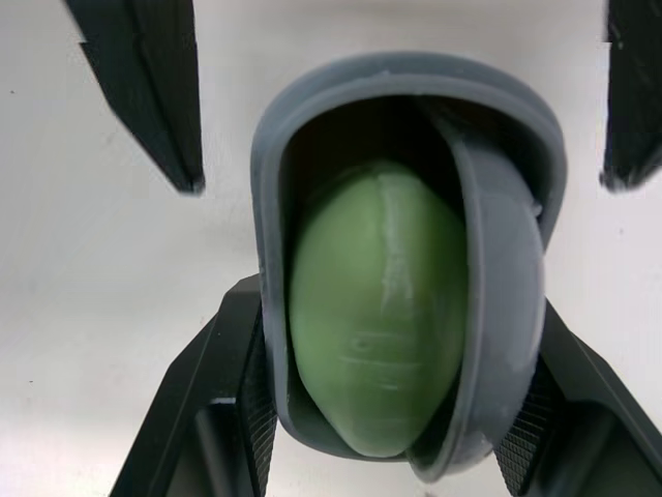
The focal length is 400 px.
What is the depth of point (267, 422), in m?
0.066
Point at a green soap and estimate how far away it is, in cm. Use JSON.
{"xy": [378, 321], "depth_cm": 5.3}
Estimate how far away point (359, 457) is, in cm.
6.8
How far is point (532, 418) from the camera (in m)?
0.062
